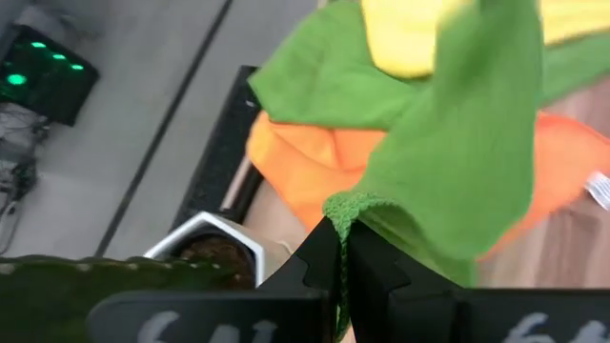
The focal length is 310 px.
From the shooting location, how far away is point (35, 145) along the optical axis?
240.4 centimetres

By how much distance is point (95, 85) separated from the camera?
2.36 metres

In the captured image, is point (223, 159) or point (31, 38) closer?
point (223, 159)

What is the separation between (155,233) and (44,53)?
154.4 cm

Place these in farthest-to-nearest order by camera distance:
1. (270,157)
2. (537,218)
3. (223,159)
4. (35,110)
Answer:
(35,110) > (223,159) > (270,157) > (537,218)

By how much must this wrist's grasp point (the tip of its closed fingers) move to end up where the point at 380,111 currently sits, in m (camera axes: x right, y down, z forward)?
(0.078, -0.095, 0.265)

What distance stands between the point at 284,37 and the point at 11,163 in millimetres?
2300

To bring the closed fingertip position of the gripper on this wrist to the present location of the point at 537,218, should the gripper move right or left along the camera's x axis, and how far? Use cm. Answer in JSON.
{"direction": "right", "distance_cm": 21.3}

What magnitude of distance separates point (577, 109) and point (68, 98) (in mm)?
2846

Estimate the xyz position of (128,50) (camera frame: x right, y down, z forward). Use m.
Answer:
(-1.382, -0.958, 2.352)

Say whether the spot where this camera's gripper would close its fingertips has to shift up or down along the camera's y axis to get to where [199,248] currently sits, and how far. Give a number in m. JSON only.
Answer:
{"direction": "down", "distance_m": 0.050}

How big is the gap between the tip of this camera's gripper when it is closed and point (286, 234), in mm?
294

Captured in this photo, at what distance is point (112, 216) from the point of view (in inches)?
73.64

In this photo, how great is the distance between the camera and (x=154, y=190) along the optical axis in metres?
1.80

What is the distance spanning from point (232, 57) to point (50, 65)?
1.34m

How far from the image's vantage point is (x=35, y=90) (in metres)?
2.10

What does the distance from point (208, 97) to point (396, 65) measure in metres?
1.68

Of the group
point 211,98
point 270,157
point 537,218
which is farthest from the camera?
point 211,98

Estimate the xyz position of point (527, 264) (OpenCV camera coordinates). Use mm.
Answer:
(209, 85, 290)

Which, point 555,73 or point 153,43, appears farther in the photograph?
point 153,43

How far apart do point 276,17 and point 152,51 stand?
102.1 centimetres

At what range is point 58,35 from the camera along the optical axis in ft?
8.45

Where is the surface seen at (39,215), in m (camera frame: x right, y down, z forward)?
(-1.883, 0.290, 2.143)

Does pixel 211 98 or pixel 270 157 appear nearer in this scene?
pixel 270 157

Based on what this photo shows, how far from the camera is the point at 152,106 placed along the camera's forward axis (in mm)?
2035

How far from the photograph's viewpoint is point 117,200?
1894mm

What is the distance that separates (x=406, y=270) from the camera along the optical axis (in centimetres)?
6.5
